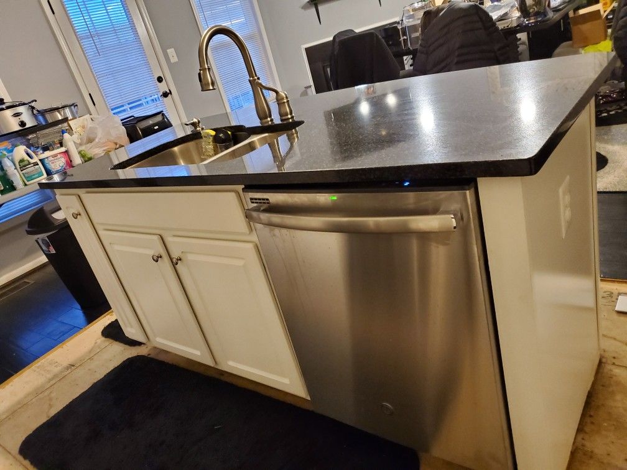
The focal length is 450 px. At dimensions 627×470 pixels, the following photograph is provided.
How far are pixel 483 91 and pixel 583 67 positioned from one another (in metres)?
0.24

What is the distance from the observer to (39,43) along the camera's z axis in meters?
3.72

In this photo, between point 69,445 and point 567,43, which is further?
point 567,43

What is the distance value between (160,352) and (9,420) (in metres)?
0.65

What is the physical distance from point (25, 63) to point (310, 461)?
3.87 m

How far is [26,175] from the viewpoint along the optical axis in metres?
2.83

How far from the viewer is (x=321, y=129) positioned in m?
1.29

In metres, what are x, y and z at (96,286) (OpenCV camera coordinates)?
(-1.30, 0.31, 2.69)

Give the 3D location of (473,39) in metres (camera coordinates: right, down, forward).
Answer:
(0.73, -0.89, 2.04)

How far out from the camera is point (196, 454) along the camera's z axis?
1.47 metres

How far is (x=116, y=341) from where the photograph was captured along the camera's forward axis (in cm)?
226

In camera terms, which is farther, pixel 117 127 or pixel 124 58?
pixel 124 58

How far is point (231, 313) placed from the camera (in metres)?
1.43

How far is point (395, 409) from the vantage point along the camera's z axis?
1.11 meters

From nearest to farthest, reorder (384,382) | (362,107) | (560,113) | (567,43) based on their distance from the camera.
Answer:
(560,113) → (384,382) → (362,107) → (567,43)

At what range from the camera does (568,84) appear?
0.97 meters

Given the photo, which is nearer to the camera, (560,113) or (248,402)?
(560,113)

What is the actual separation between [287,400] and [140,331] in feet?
2.55

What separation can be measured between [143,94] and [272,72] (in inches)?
72.9

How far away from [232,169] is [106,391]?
135 centimetres

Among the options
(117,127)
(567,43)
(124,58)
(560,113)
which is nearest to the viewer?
(560,113)

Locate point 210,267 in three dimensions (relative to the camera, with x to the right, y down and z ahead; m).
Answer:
(-0.31, 0.10, 1.37)

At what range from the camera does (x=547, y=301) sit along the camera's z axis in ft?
2.82
